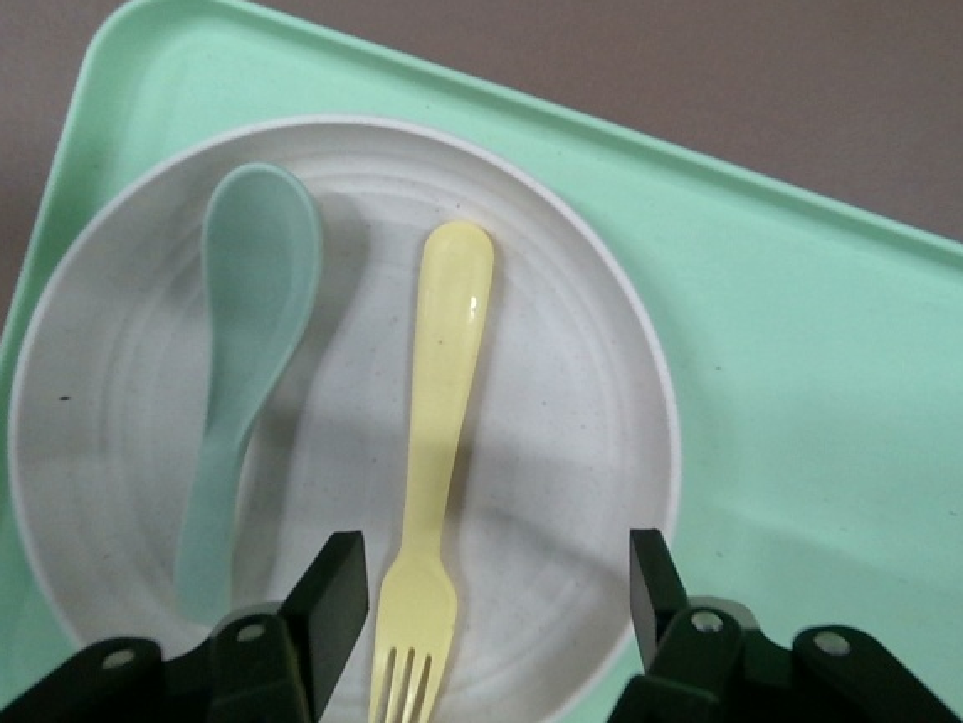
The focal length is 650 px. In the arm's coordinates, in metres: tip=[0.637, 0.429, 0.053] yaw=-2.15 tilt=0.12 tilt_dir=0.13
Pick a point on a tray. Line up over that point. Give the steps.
Tray: pixel (874, 370)
Going straight down, the gripper lands at: (517, 502)
Offset right in the picture ≈ 0.114 m
Offset up in the picture ≈ 0.042 m
Picture right, in the arm's axes = (cos(yaw), sin(yaw)) = (cos(-2.15), sin(-2.15)) = (-0.547, -0.837)
Picture up, in the arm's axes = (-sin(yaw), cos(yaw)) = (0.837, -0.547)
Move = offset right × picture right + offset up × picture up = 0.114 × (-0.547, -0.837) + 0.042 × (0.837, -0.547) = (-0.027, -0.118) m
Target = tip + move = (0.637, 0.429) + (-0.027, -0.118) = (0.610, 0.311) m
Distance to move = √((-0.027)² + (-0.118)²) = 0.121 m
Lined up to begin with (within 0.02 m)? 0.121 ≥ 0.02, so no
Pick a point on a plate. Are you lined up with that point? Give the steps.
Plate: pixel (572, 449)
Going straight down, the gripper lands at: (517, 502)
Offset right in the picture ≈ 0.018 m
Offset up in the picture ≈ 0.018 m
Picture right, in the arm's axes = (cos(yaw), sin(yaw)) = (cos(-2.15), sin(-2.15)) = (-0.547, -0.837)
Picture up, in the arm's axes = (-sin(yaw), cos(yaw)) = (0.837, -0.547)
Move = offset right × picture right + offset up × picture up = 0.018 × (-0.547, -0.837) + 0.018 × (0.837, -0.547) = (0.005, -0.025) m
Target = tip + move = (0.637, 0.429) + (0.005, -0.025) = (0.642, 0.404) m
Distance to move = √(0.005² + (-0.025)²) = 0.025 m
Lined up (within 0.02 m)? 0.025 ≥ 0.02, so no
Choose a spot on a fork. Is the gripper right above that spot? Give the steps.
Fork: pixel (419, 597)
Going straight down, the gripper lands at: (517, 502)
Offset right in the picture ≈ -0.030 m
Offset up in the picture ≈ -0.027 m
Picture right, in the arm's axes = (cos(yaw), sin(yaw)) = (cos(-2.15), sin(-2.15)) = (-0.547, -0.837)
Picture up, in the arm's axes = (-sin(yaw), cos(yaw)) = (0.837, -0.547)
Move = offset right × picture right + offset up × picture up = -0.030 × (-0.547, -0.837) + (-0.027) × (0.837, -0.547) = (-0.006, 0.040) m
Target = tip + move = (0.637, 0.429) + (-0.006, 0.040) = (0.631, 0.469) m
Distance to move = √((-0.006)² + 0.040²) = 0.040 m
Lined up (within 0.02 m)? 0.040 ≥ 0.02, so no
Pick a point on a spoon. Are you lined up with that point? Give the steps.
Spoon: pixel (261, 239)
Going straight down, the gripper lands at: (517, 502)
Offset right in the picture ≈ -0.072 m
Offset up in the picture ≈ 0.085 m
Picture right, in the arm's axes = (cos(yaw), sin(yaw)) = (cos(-2.15), sin(-2.15)) = (-0.547, -0.837)
Picture up, in the arm's axes = (-sin(yaw), cos(yaw)) = (0.837, -0.547)
Move = offset right × picture right + offset up × picture up = -0.072 × (-0.547, -0.837) + 0.085 × (0.837, -0.547) = (0.111, 0.014) m
Target = tip + move = (0.637, 0.429) + (0.111, 0.014) = (0.748, 0.443) m
Distance to move = √(0.111² + 0.014²) = 0.112 m
Lined up (within 0.02 m)? 0.112 ≥ 0.02, so no
